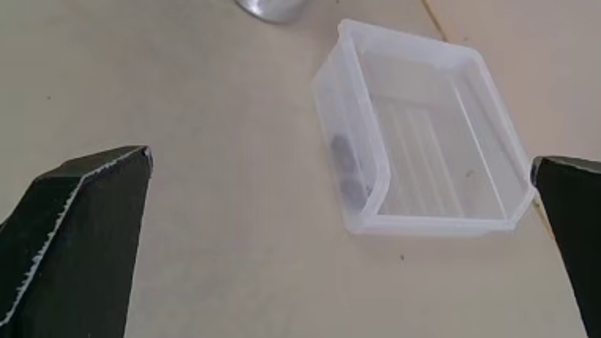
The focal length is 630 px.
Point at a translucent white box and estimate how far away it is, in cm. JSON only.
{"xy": [423, 144], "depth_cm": 35.2}
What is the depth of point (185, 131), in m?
0.279
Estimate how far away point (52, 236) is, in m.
0.067
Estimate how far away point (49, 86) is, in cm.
25.9
